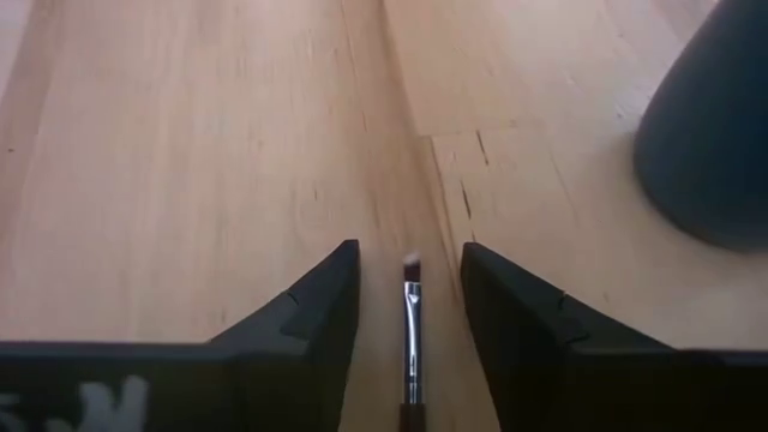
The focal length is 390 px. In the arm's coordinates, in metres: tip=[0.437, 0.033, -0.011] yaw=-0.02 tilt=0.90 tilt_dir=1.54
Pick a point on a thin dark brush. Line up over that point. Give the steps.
Thin dark brush: pixel (412, 315)
Spot straight below the gripper: (418, 283)
Offset right in the picture ≈ -0.003 m
Offset up in the picture ≈ -0.010 m
Picture right, in the arm's axes = (cos(yaw), sin(yaw)) = (cos(-0.02), sin(-0.02)) = (1.000, -0.020)
Picture up, in the arm's axes = (-sin(yaw), cos(yaw)) = (0.020, 1.000)
Move = offset right × picture right + offset up × picture up = -0.003 × (1.000, -0.020) + (-0.010) × (0.020, 1.000) = (-0.003, -0.010) m
New position = tip + move = (0.437, 0.033) + (-0.003, -0.010) = (0.434, 0.023) m
Distance to move = √((-0.003)² + (-0.010)²) = 0.010 m
Lined up to begin with (within 0.02 m)? 0.010 < 0.02, so yes
